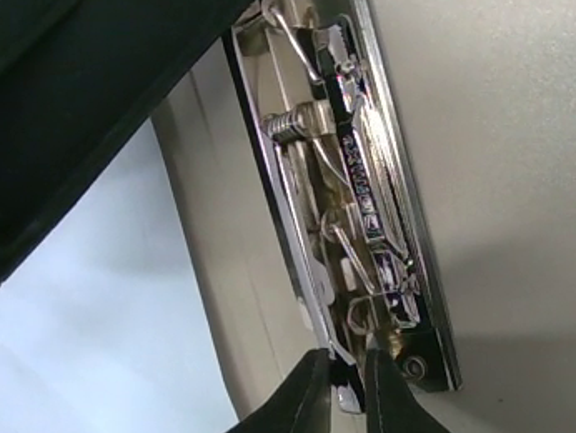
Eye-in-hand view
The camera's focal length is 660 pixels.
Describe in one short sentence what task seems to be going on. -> The gripper seems to be reaching for part of a shiny metal clip mechanism.
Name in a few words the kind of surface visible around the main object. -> A plain beige or greyish surface
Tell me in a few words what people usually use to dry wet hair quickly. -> A hair dryer
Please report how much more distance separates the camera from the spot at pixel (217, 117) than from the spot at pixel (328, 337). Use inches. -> 1.0
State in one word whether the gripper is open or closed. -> Open
